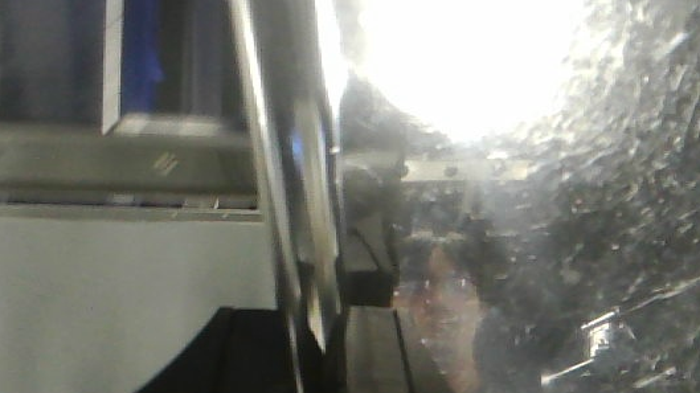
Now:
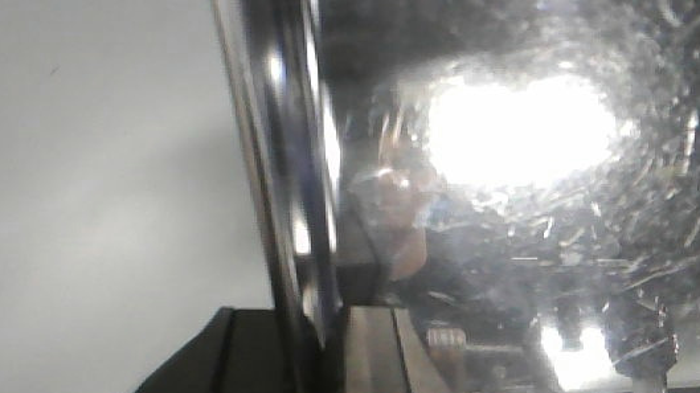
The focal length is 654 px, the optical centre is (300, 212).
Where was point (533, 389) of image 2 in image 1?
[481, 361]
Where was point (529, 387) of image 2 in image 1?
[477, 358]
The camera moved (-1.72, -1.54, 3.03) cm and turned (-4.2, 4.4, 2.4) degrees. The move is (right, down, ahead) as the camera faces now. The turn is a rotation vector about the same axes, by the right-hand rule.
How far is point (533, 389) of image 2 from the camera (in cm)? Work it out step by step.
In image 1: (481, 361)
Lens distortion: small
Corrected for the turn = (481, 361) rotated by (4.2, -4.4, -2.4) degrees = (431, 303)
Parallax in x = 431 - 533 = -102 px
Pixels from centre = 431 - 300 = 131 px
Depth = (focal length * move right - pixels from centre * move ahead) / parallax = (654 * (-1.72) - 131 * 3.03) / (-102) = (-1124.88 - 396.93) / (-102) = -1521.81 / (-102) = 14.9 cm
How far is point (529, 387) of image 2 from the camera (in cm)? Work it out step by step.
In image 1: (477, 358)
Lens distortion: small
Corrected for the turn = (477, 358) rotated by (4.2, -4.4, -2.4) degrees = (427, 300)
Parallax in x = 427 - 529 = -102 px
Pixels from centre = 427 - 300 = 127 px
Depth = (focal length * move right - pixels from centre * move ahead) / parallax = (654 * (-1.72) - 127 * 3.03) / (-102) = (-1124.88 - 384.81) / (-102) = -1509.69 / (-102) = 14.8 cm
